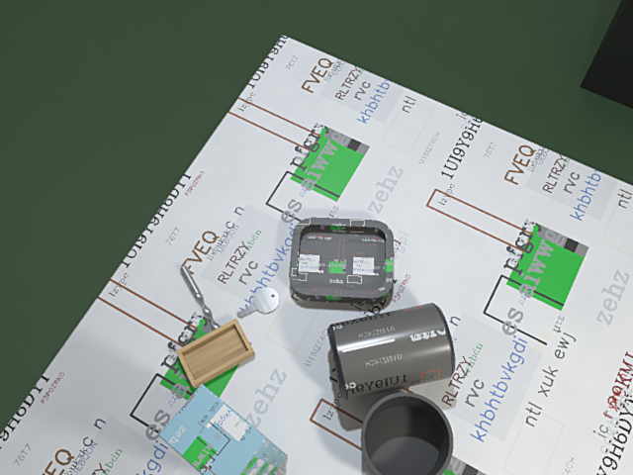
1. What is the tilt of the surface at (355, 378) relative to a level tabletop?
40°.
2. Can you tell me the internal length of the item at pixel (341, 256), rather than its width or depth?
9.2cm.
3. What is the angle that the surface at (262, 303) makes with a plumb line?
90°.
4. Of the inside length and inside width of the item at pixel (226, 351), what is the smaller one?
3.2cm.
